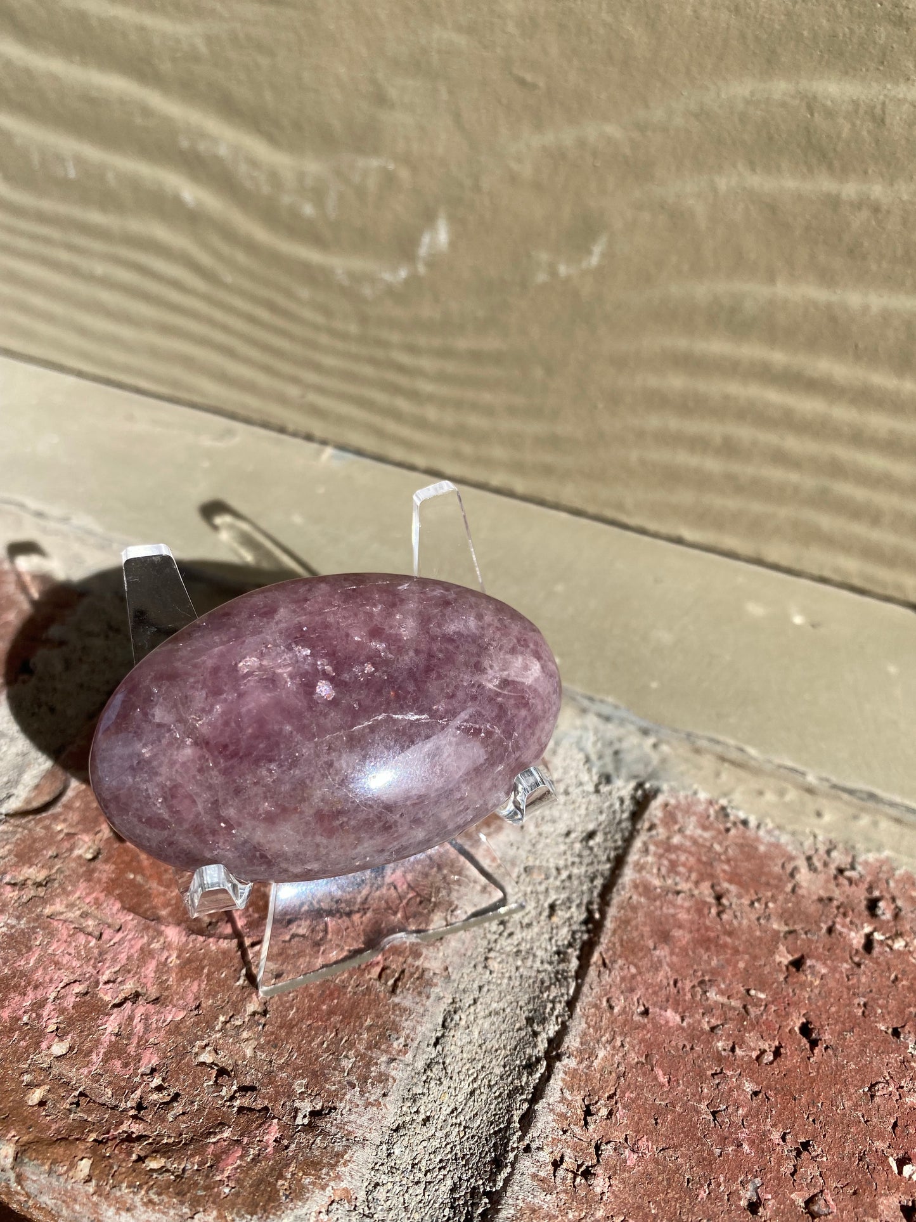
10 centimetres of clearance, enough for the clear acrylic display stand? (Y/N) Y
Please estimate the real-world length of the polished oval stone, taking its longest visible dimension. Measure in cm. Roughly 6.1 centimetres
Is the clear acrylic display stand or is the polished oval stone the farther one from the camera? The clear acrylic display stand
